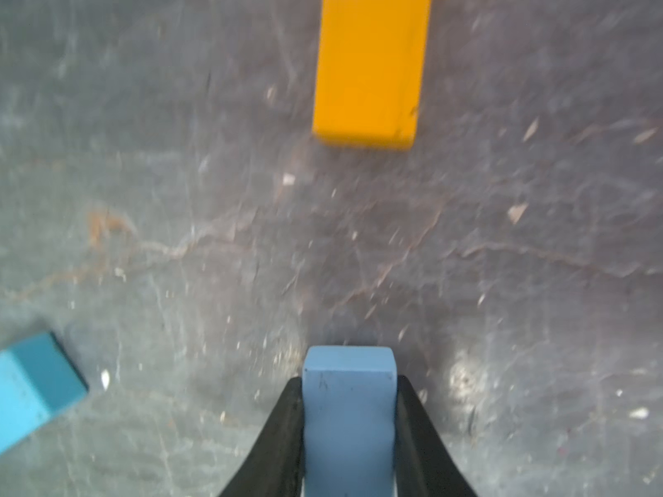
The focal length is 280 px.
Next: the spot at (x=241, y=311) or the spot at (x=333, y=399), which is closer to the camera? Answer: the spot at (x=333, y=399)
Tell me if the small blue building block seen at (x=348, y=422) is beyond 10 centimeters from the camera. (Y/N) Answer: N
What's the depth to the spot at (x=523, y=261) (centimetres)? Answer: 8.8 centimeters
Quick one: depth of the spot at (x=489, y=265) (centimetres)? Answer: 9.0 centimeters
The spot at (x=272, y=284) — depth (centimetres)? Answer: 10.3 centimeters
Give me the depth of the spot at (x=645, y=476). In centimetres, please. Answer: 8.9 centimeters
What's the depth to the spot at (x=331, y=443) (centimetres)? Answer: 8.5 centimeters
